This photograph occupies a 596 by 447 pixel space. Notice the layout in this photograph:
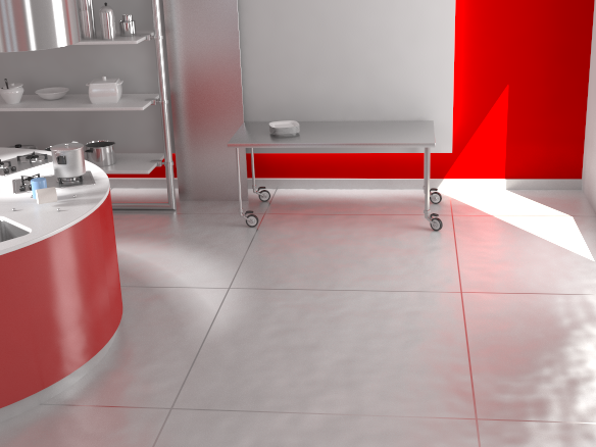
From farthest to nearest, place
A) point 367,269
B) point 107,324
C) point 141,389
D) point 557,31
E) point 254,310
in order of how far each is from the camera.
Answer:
point 557,31 → point 367,269 → point 254,310 → point 107,324 → point 141,389

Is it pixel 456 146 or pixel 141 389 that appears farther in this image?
pixel 456 146

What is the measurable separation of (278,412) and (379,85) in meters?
3.56

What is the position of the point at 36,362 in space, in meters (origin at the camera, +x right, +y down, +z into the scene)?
(-1.30, 0.69, 4.50)

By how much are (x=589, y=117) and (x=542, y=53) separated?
2.12 feet

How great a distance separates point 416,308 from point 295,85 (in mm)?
2567

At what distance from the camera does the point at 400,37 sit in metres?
7.13

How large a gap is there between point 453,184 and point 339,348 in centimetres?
308

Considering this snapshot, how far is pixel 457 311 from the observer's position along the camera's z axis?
5.48 meters

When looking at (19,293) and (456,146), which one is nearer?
(19,293)

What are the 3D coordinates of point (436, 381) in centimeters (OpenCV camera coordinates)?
(72, 82, 470)

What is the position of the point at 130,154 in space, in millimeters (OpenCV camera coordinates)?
(-1417, -582, 7641)

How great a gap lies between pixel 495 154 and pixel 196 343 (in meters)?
3.57

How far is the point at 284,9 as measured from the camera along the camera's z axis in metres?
7.17

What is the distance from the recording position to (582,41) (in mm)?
7264

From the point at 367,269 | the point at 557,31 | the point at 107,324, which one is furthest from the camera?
the point at 557,31

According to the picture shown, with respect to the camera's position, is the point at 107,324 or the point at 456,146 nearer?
the point at 107,324

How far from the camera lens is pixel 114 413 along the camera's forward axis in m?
4.50

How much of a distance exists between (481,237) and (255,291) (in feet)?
6.03

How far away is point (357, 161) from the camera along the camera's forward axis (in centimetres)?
782

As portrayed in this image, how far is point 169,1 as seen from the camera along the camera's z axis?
23.6 feet

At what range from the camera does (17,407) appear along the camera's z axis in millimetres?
4517

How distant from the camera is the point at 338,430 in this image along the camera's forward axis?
14.1ft
